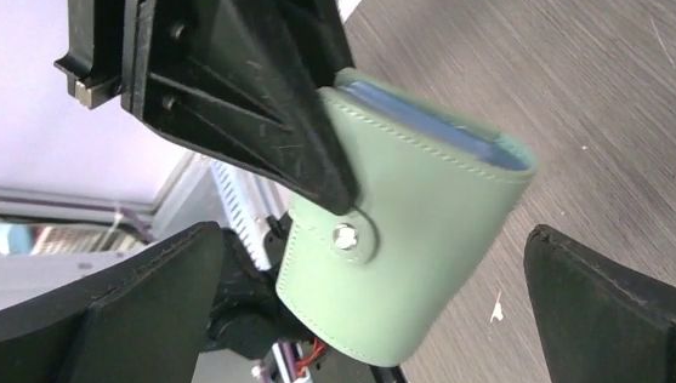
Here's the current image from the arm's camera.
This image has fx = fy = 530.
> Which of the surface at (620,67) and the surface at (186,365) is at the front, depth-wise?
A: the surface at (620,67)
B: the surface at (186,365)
B: the surface at (186,365)
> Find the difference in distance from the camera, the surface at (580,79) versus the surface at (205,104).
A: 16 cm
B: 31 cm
A: 16 cm
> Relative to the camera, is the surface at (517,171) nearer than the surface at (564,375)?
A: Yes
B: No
B: No
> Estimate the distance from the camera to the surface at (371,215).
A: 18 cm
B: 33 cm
A: 18 cm
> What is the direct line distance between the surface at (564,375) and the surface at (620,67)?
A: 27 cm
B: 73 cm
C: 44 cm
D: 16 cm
A: 27 cm
